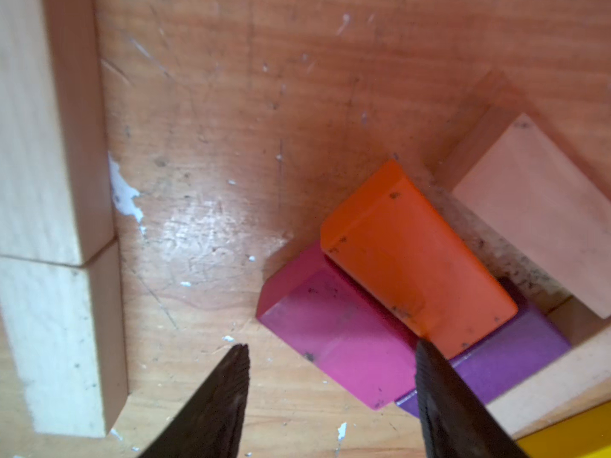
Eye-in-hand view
(1) After a left-right flip of the image, is the plain wood block at pixel 551,217 to the right or left of the magenta block at pixel 322,323?
Solution: left
(2) After turning this image a quarter turn clockwise, is the plain wood block at pixel 551,217 above or below the magenta block at pixel 322,323?
Solution: below
